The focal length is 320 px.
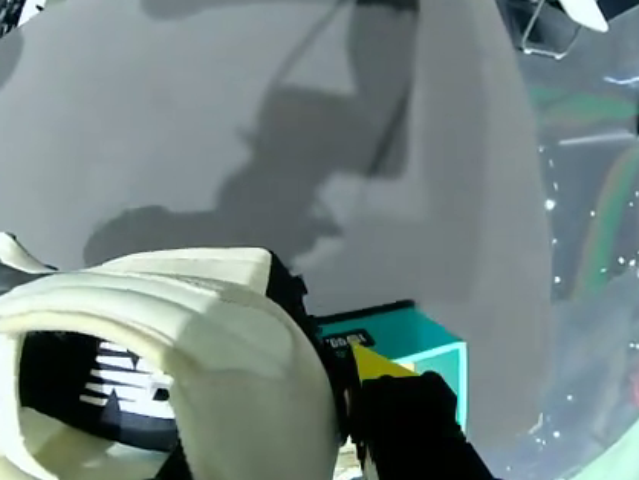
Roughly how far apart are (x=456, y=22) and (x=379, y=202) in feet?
1.127

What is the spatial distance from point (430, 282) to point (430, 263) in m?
0.026

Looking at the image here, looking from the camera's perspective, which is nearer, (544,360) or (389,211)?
(389,211)

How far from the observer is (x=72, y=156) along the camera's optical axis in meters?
0.362

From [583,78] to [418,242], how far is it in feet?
6.479

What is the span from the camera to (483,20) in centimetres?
41.7

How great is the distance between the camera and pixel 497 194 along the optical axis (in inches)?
17.14

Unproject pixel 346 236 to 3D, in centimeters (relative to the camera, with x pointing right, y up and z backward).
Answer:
(3.4, 0.5, -41.2)

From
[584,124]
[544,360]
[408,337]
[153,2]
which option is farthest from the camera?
[584,124]

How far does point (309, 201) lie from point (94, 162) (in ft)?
1.035

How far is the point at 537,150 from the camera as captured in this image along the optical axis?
0.441 meters

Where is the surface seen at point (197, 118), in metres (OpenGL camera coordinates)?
(-0.161, 0.157, -0.382)

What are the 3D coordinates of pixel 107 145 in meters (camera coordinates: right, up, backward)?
(-0.298, 0.127, -0.369)

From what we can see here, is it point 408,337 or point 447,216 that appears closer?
point 408,337

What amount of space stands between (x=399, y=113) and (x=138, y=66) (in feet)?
1.262

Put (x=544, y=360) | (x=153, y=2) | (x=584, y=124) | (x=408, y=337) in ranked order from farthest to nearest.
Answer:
(x=584, y=124), (x=544, y=360), (x=153, y=2), (x=408, y=337)

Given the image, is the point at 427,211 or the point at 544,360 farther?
the point at 544,360

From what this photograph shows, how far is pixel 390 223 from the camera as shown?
1.371 feet

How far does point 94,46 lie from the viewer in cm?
35.1

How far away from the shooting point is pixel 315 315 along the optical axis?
1.356 feet

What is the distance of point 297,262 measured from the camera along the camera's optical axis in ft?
1.336

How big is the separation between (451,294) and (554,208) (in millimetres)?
1286

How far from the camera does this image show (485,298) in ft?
1.448
